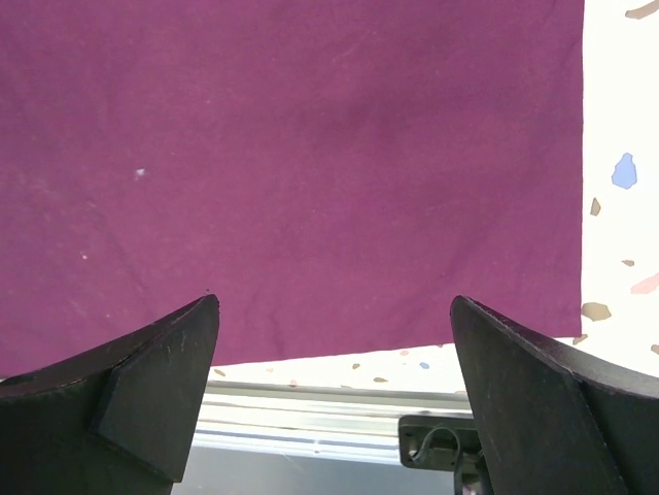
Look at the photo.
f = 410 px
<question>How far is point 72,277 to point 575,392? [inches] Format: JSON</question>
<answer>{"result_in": 14.4}</answer>
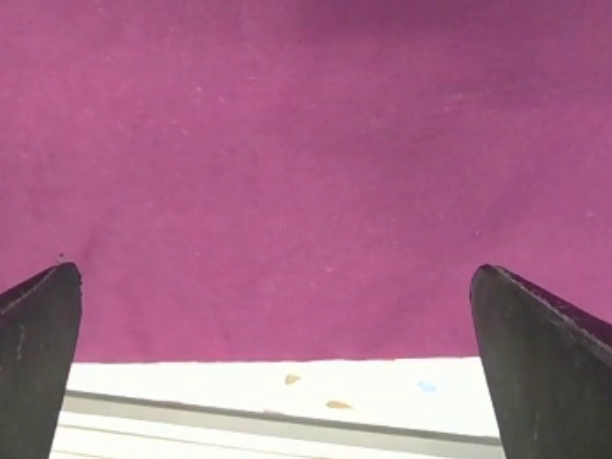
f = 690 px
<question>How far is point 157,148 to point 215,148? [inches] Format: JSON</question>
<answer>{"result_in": 0.8}</answer>
